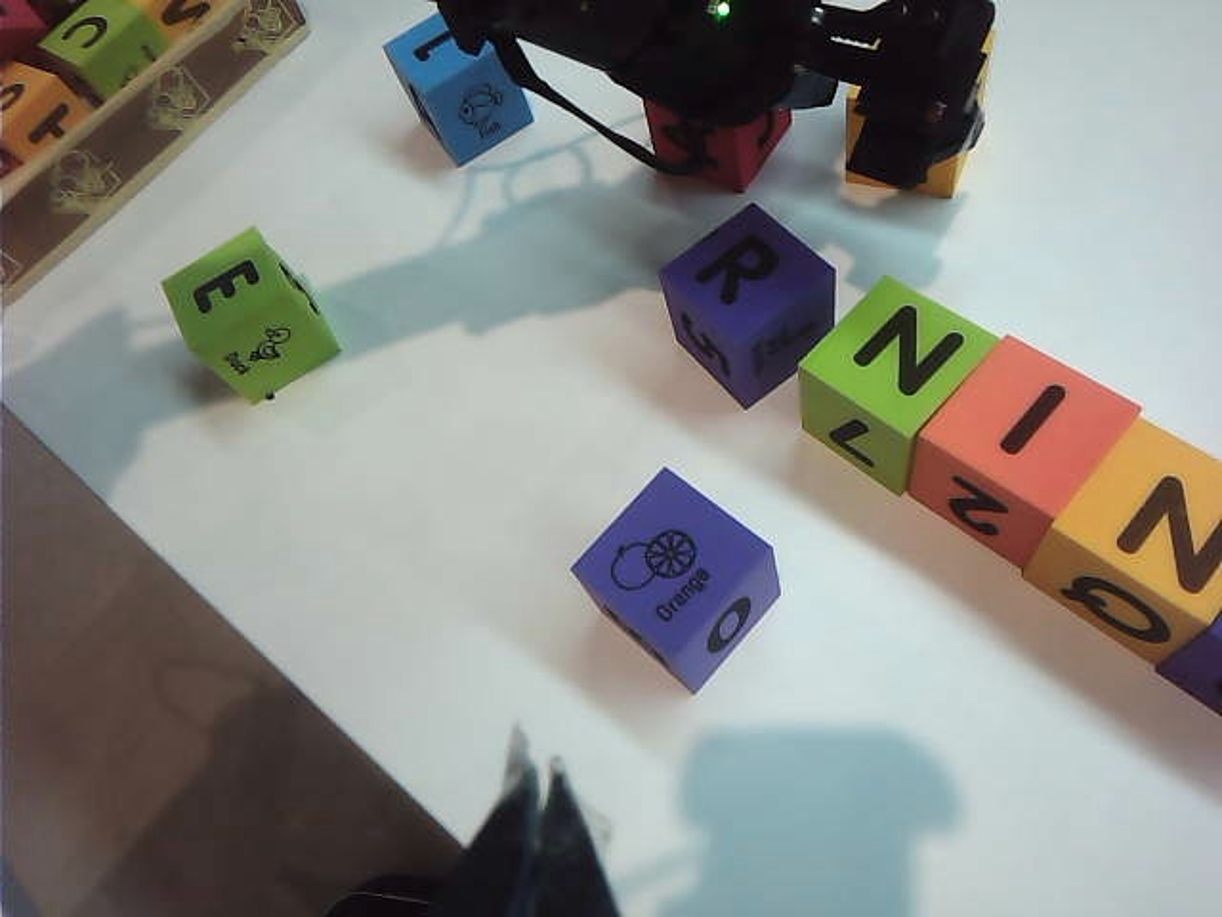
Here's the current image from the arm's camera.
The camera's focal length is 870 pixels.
Please compute the straight-line distance between the yellow block seen at (1131, 554) and the purple block seen at (680, 574). Roughly is fine. Say it as you would aloud.
Six inches
Before the grasp: does the purple block seen at (680, 574) fit within a 4.6 inches grip aperture?
Yes
The red block seen at (732, 151) or the purple block seen at (680, 574): which one is nearer the camera?
The purple block
distance from camera to the yellow block seen at (1131, 554)? Roughly is fine. Say it as you would aloud.
Eleven inches
